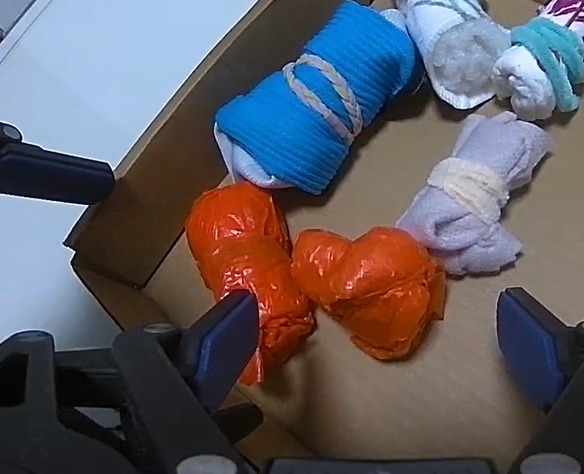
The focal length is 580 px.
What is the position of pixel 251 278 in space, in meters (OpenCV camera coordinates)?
(-0.013, 0.014, 0.193)

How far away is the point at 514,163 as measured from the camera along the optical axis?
0.18 m

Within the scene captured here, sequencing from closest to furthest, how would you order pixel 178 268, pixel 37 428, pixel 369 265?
pixel 37 428 → pixel 369 265 → pixel 178 268

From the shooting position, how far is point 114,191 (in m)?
0.21

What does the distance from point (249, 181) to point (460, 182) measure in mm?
76

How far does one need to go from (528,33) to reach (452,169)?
0.06 meters

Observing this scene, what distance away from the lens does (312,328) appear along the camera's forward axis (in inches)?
8.19

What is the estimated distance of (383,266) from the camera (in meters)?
0.17

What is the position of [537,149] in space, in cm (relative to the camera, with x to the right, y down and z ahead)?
(8.3, -2.9, 18.4)

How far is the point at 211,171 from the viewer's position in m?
0.23

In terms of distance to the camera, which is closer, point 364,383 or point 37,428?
point 37,428

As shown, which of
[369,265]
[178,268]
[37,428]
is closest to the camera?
[37,428]

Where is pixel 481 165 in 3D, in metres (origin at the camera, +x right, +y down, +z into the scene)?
(0.062, -0.023, 0.182)

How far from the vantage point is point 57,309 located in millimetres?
263

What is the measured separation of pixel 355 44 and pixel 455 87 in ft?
0.13

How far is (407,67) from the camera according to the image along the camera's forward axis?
0.20m

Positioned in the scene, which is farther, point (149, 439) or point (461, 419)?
point (461, 419)

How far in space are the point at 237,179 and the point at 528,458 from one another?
169 millimetres

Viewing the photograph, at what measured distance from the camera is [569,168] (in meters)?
0.19

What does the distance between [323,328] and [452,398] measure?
2.07 inches

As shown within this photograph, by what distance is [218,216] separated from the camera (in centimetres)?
20.3
